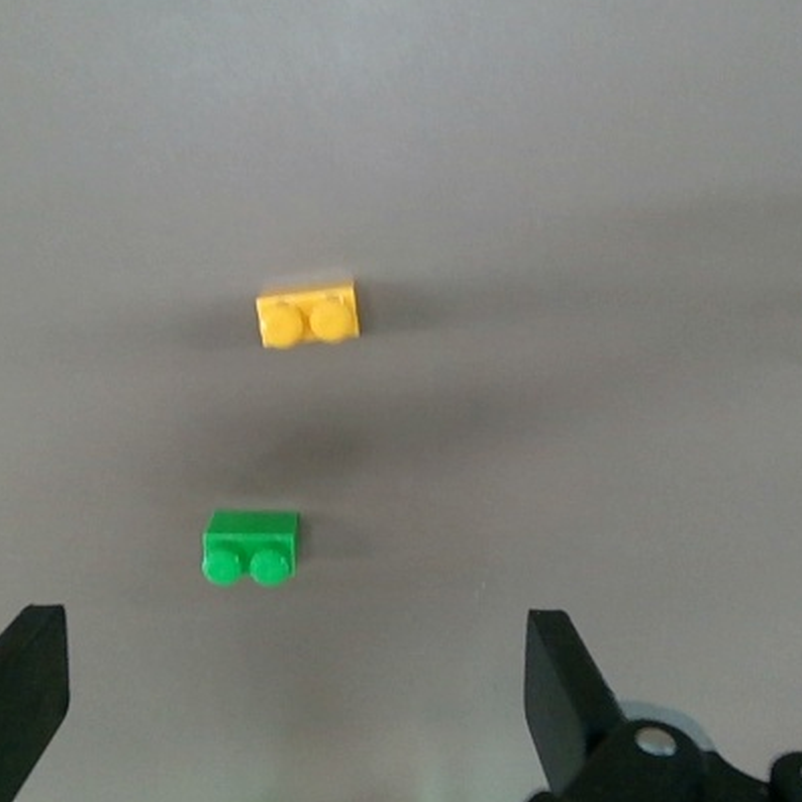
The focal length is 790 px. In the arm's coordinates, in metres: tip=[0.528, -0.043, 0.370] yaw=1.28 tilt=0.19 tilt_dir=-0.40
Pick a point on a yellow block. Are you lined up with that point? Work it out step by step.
Yellow block: pixel (318, 314)
Spot straight below the gripper: (344, 273)
Offset right in the image: about -0.017 m
Offset up in the image: about -0.018 m
Image right, in the arm's axes = (cos(yaw), sin(yaw)) = (cos(1.28), sin(1.28)) = (0.287, 0.958)
Image up, in the arm's axes = (-sin(yaw), cos(yaw)) = (-0.958, 0.287)
Move = offset right * image right + offset up * image up = -0.017 * (0.287, 0.958) + (-0.018) * (-0.958, 0.287) = (0.012, -0.021) m
Goal = tip + move = (0.528, -0.043) + (0.012, -0.021) = (0.540, -0.064) m
Length of the move = sqrt(0.012^2 + (-0.021)^2) = 0.024 m
Lined up (within 0.02 m)? 0.024 >= 0.02, so no
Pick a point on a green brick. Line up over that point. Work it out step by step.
Green brick: pixel (247, 544)
Spot straight below the gripper: (344, 273)
Offset right in the image: about -0.070 m
Offset up in the image: about -0.181 m
Image right, in the arm's axes = (cos(yaw), sin(yaw)) = (cos(1.28), sin(1.28)) = (0.287, 0.958)
Image up, in the arm's axes = (-sin(yaw), cos(yaw)) = (-0.958, 0.287)
Move = offset right * image right + offset up * image up = -0.070 * (0.287, 0.958) + (-0.181) * (-0.958, 0.287) = (0.153, -0.119) m
Goal = tip + move = (0.528, -0.043) + (0.153, -0.119) = (0.681, -0.162) m
Length of the move = sqrt(0.153^2 + (-0.119)^2) = 0.194 m
Already lined up (within 0.02 m)? 0.194 >= 0.02, so no
